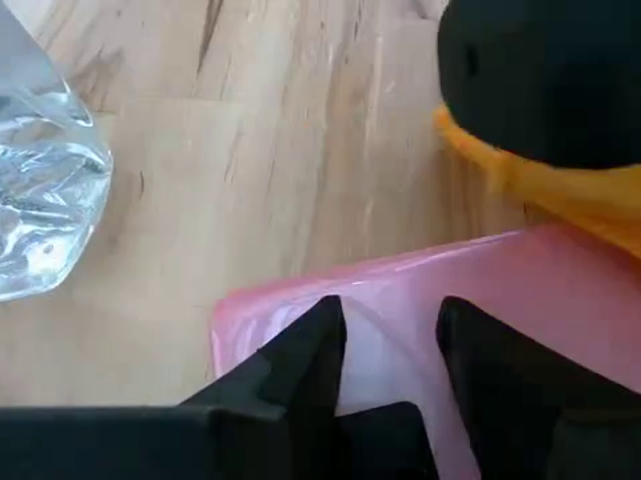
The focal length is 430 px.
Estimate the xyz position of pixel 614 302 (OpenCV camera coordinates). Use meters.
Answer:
(0.078, 0.016, 0.108)

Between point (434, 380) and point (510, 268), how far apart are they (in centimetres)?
3.7

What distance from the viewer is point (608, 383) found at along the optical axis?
61 mm

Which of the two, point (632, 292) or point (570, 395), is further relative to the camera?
point (632, 292)

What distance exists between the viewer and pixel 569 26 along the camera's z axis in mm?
53

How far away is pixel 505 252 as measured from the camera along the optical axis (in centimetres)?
11.5

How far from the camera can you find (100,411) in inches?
1.44

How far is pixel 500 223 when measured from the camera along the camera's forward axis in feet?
0.399

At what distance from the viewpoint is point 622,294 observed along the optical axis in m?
0.108

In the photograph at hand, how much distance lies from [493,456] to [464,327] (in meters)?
0.025

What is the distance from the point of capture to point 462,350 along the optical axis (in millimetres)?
88

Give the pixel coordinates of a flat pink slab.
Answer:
[486, 300]

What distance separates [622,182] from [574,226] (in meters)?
0.017

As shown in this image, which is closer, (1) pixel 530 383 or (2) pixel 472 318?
(1) pixel 530 383

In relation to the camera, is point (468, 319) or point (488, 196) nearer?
point (468, 319)

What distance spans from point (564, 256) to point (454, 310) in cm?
4.2

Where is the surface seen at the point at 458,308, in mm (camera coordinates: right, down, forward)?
(31, 16, 96)

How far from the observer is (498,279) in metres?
0.113
